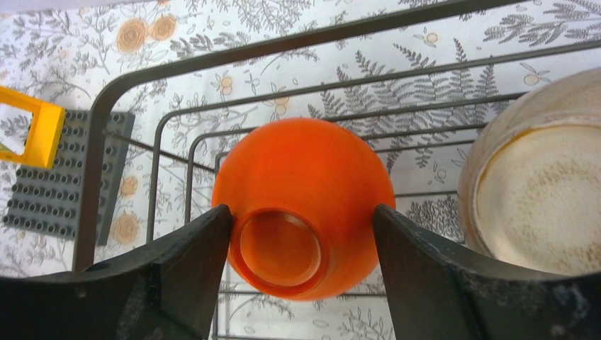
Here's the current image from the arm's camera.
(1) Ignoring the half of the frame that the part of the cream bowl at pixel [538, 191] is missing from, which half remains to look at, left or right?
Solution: right
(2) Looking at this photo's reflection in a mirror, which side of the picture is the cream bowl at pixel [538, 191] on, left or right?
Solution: left
